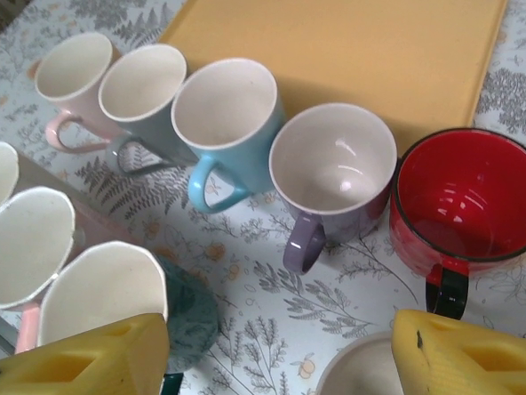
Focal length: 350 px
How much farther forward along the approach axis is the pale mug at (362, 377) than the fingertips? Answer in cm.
The along-axis distance from the fingertips to the pale mug at (362, 377) works out to 7.0 centimeters.
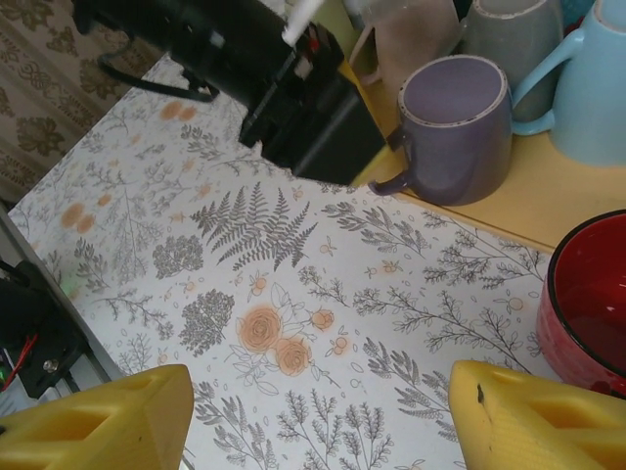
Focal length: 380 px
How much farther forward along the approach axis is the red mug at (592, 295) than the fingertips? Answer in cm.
The along-axis distance from the fingertips to the red mug at (592, 295) works out to 13.4 centimeters.
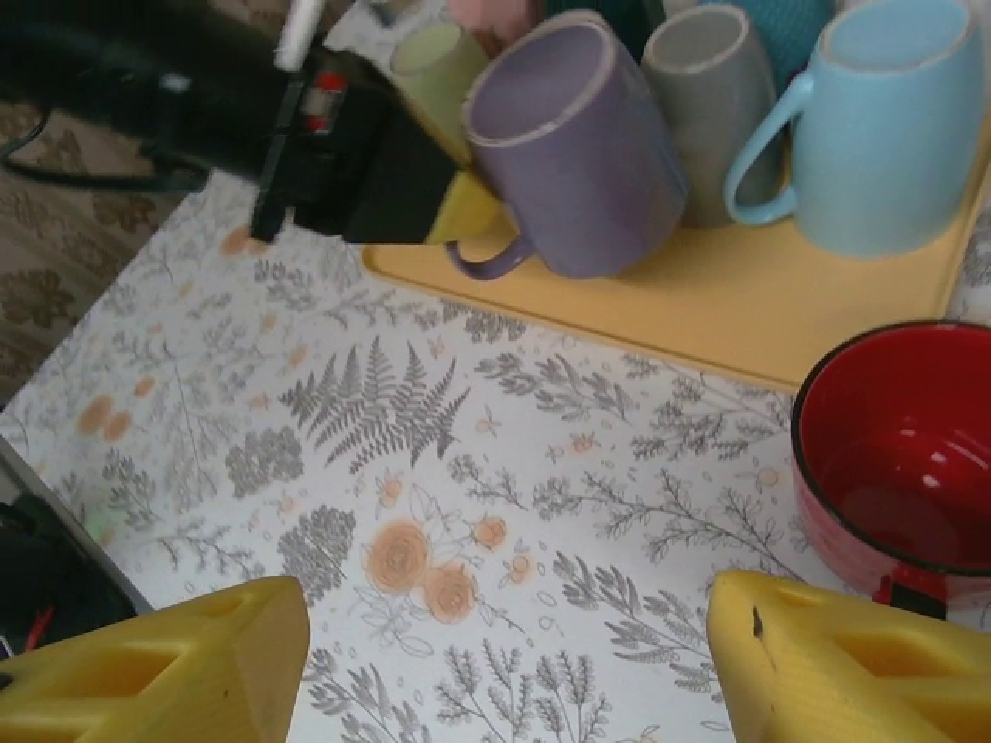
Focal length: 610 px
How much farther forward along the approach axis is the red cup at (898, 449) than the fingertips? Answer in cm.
The along-axis distance from the fingertips to the red cup at (898, 449) works out to 15.1 centimeters.
